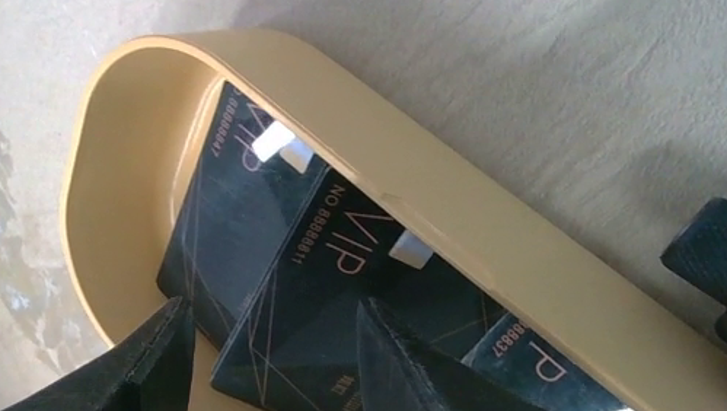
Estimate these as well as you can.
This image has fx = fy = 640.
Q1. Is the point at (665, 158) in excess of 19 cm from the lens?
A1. No.

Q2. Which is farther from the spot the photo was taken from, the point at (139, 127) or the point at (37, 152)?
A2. The point at (37, 152).

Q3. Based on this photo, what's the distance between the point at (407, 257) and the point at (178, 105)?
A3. Roughly 8.1 cm.

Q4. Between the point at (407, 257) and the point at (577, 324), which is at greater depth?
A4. The point at (407, 257).

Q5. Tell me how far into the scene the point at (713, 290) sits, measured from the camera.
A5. Roughly 11.4 cm.

